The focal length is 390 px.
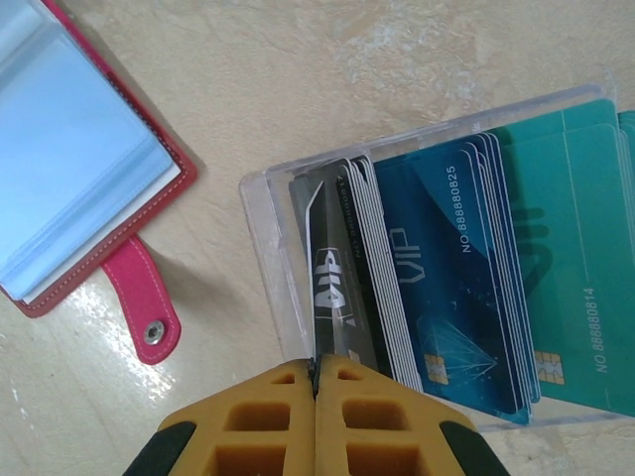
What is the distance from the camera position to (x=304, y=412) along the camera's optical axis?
67 mm

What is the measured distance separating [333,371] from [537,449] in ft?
0.555

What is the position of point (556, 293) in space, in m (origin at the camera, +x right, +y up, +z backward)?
(0.076, -0.018, -0.122)

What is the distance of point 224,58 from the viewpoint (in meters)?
0.169

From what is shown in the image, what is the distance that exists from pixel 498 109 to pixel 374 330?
114mm

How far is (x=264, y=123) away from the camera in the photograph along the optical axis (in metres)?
0.172

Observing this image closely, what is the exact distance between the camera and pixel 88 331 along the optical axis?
18.3 centimetres

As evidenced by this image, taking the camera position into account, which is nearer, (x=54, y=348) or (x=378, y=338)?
(x=378, y=338)

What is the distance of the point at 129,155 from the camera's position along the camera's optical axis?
172 millimetres

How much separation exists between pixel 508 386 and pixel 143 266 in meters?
0.153

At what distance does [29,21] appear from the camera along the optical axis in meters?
0.166

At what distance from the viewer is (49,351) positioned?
18.4 cm

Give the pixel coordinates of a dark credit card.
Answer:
(332, 283)

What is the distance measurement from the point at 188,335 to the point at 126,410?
49 millimetres

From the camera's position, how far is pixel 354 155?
0.121 meters

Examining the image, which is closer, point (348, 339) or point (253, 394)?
point (253, 394)

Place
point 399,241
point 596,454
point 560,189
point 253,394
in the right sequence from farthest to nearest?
point 596,454
point 399,241
point 560,189
point 253,394

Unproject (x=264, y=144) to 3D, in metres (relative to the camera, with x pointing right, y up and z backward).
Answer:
(-0.022, 0.040, -0.173)

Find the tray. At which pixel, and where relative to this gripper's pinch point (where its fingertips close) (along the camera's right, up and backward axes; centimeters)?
[260,239], offset (-2.6, 3.2, -8.4)
